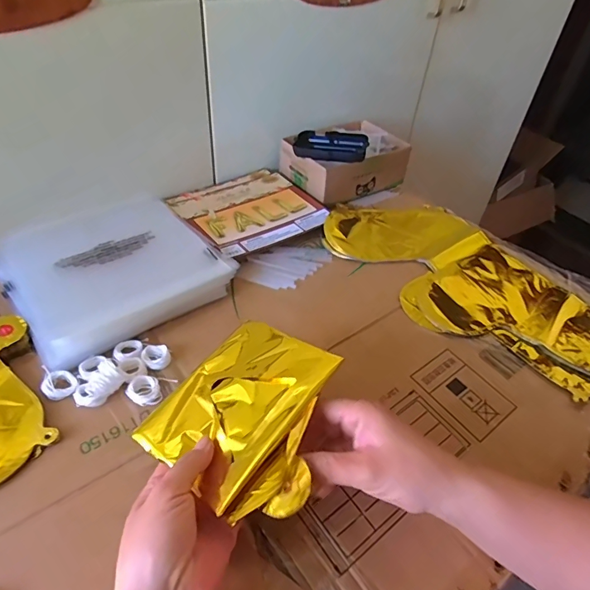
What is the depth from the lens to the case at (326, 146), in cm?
64.5
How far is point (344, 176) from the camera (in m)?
0.68
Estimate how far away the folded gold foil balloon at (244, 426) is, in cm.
33.9
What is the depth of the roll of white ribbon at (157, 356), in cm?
43.9
